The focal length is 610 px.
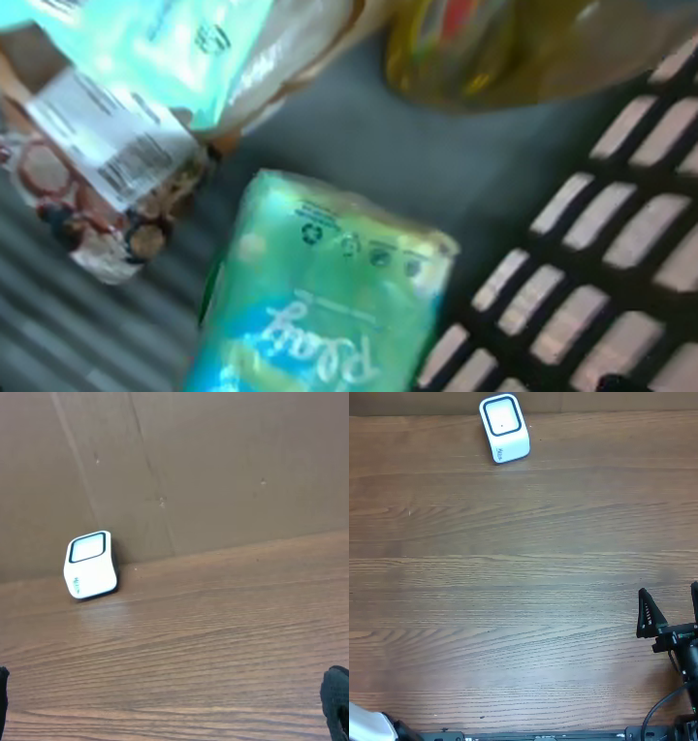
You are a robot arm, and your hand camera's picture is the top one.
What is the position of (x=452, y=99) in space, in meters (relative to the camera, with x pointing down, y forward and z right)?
(-0.032, 0.202, 0.033)

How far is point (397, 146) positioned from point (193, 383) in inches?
5.61

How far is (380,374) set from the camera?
13.8 cm

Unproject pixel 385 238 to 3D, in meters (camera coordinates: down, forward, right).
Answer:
(0.009, 0.136, 0.008)

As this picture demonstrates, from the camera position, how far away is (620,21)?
4.61 inches

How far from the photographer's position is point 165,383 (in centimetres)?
24.9

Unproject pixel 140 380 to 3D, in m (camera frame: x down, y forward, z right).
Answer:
(0.076, 0.248, -0.086)

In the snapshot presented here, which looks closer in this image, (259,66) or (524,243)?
(259,66)

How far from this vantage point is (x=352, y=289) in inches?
5.30

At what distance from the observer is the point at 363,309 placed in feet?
0.444

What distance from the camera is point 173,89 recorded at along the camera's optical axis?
0.587ft

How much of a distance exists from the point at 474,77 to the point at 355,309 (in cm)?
8.0

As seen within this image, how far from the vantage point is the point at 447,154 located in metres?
0.255

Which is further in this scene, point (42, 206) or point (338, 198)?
point (42, 206)

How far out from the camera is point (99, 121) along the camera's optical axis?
19.9cm

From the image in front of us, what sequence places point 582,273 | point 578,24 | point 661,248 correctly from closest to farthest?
point 578,24, point 661,248, point 582,273

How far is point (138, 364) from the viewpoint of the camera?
24.7 cm

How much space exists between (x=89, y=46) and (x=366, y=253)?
105mm

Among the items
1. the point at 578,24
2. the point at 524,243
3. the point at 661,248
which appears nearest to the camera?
the point at 578,24

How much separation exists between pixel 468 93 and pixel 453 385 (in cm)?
10.1

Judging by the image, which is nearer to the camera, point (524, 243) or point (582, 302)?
point (582, 302)

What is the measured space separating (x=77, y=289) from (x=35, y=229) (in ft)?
0.099

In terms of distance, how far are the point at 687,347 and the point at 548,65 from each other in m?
0.076
